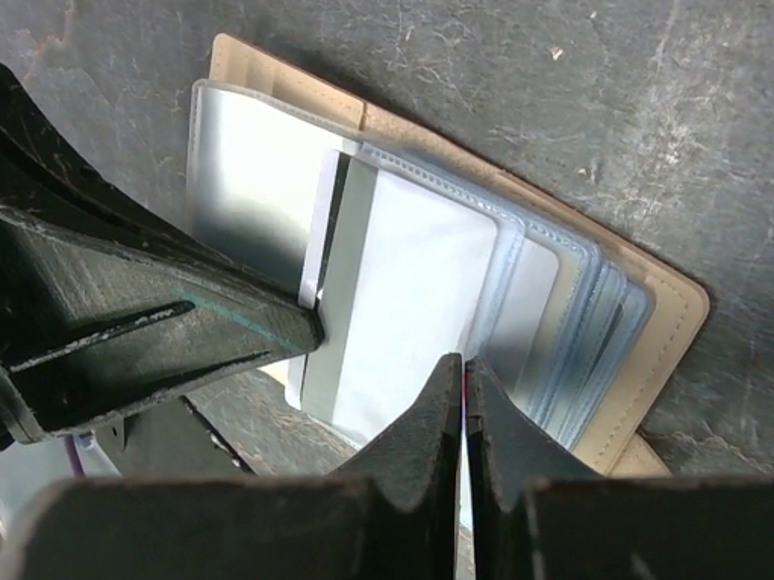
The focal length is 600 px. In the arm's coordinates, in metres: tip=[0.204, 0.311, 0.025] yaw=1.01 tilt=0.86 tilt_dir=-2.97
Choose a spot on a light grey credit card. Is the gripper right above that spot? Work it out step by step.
Light grey credit card: pixel (414, 305)
Going straight down, the gripper lands at: (499, 350)
Error right in the image ≈ -0.017 m
Error up in the image ≈ 0.013 m
Image right, in the arm's axes = (cos(yaw), sin(yaw)) = (cos(1.01), sin(1.01)) = (0.532, 0.847)
Image up, in the arm's axes = (-sin(yaw), cos(yaw)) = (-0.847, 0.532)
Move = error right × image right + error up × image up = -0.017 × (0.532, 0.847) + 0.013 × (-0.847, 0.532) = (-0.020, -0.007) m
Target = tip + move = (0.204, 0.311) + (-0.020, -0.007) = (0.184, 0.304) m
Distance to move = √((-0.020)² + (-0.007)²) = 0.021 m
Lined up (within 0.02 m)? 0.021 ≥ 0.02, so no
